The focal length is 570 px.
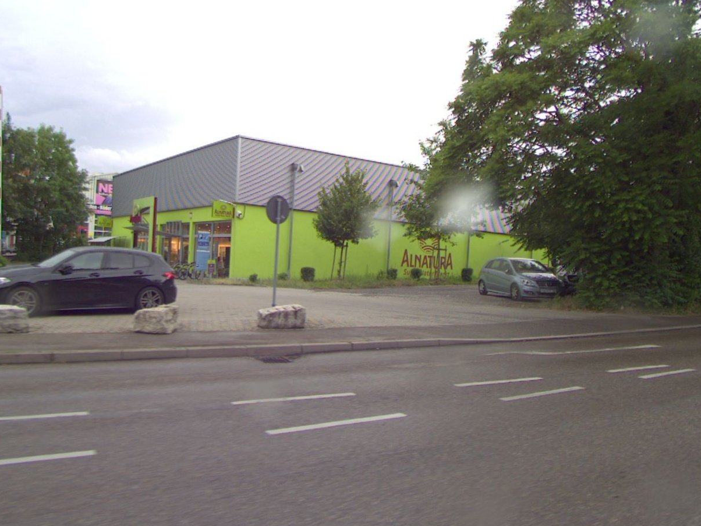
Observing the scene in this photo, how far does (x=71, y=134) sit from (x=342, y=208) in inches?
1413

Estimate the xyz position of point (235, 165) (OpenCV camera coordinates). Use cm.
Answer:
(-615, -500, 3008)

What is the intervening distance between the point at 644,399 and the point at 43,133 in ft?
170

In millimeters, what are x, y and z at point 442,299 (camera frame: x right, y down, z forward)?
(2940, 1140, 19344)

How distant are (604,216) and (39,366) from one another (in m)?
16.7

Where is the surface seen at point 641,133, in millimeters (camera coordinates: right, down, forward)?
(8814, -3819, 19038)

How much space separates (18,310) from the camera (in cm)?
934

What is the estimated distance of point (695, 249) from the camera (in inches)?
817

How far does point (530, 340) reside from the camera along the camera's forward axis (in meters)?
12.0

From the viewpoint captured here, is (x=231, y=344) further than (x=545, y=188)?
No

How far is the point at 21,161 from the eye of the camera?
45.0 metres

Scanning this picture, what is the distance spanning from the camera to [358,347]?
10077 millimetres

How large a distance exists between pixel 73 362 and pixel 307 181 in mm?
26001

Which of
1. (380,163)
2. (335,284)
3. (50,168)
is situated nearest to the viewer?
(335,284)

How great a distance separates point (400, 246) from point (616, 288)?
19.4 metres

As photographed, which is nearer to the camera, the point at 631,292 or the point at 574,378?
the point at 574,378

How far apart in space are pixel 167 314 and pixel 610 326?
1072 cm

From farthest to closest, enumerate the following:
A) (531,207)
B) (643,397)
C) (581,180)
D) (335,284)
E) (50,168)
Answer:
(50,168)
(335,284)
(531,207)
(581,180)
(643,397)

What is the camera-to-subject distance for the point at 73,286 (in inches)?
450

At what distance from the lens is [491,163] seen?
19054mm

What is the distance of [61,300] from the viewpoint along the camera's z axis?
1128cm

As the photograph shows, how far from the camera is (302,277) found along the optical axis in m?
25.2

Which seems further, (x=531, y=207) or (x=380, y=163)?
(x=380, y=163)
